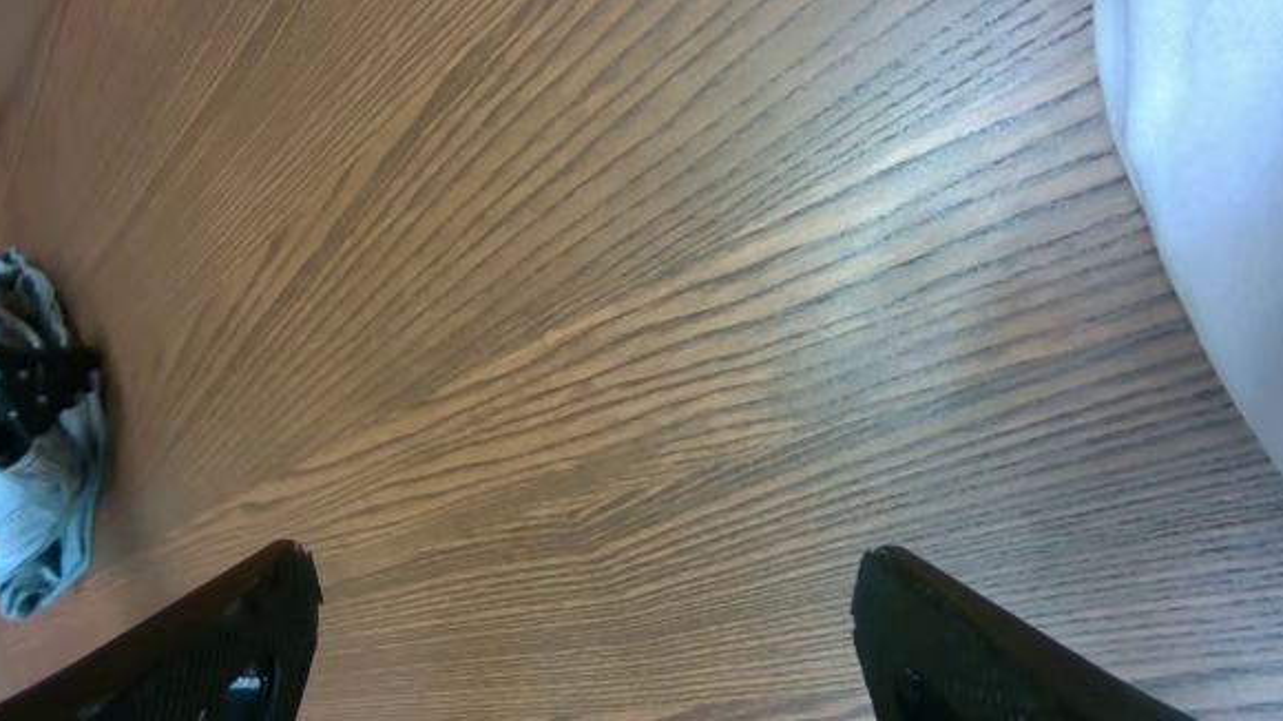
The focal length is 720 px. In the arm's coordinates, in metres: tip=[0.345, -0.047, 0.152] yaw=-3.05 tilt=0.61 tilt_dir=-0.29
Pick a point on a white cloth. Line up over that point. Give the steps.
White cloth: at (1211, 124)
Where the gripper would land: (865, 342)
Offset right in the image ≈ 0.073 m
Offset up in the image ≈ 0.064 m
Image right, in the arm's axes = (cos(yaw), sin(yaw)) = (cos(-3.05), sin(-3.05)) = (-0.996, -0.091)
Image up, in the arm's axes = (-sin(yaw), cos(yaw)) = (0.091, -0.996)
Move = offset right × image right + offset up × image up = 0.073 × (-0.996, -0.091) + 0.064 × (0.091, -0.996) = (-0.067, -0.070) m
New position = tip + move = (0.345, -0.047) + (-0.067, -0.070) = (0.278, -0.117) m
Length of the move = √((-0.067)² + (-0.070)²) = 0.097 m
Lined up already (within 0.02 m)? 0.097 ≥ 0.02, so no
